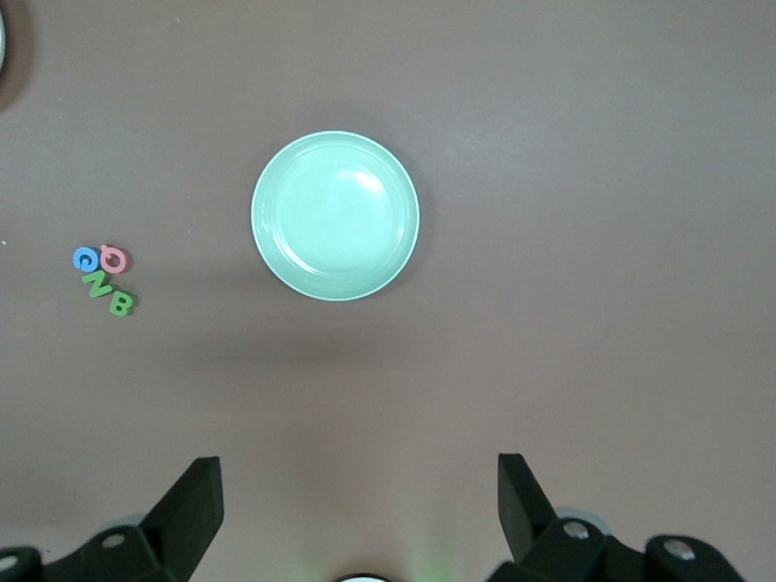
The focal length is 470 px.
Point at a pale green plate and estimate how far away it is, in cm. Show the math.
Pixel: (336, 215)
Endpoints: (250, 216), (420, 216)
Apparent span = 420 - 250 = 170 px
Physical span ≈ 19.9 cm
Distance from the camera = focal length * physical span / apparent span = 470 * 19.9 / 170 = 55.0 cm
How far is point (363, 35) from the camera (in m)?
0.536
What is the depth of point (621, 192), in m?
0.564
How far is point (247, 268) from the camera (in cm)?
59.0
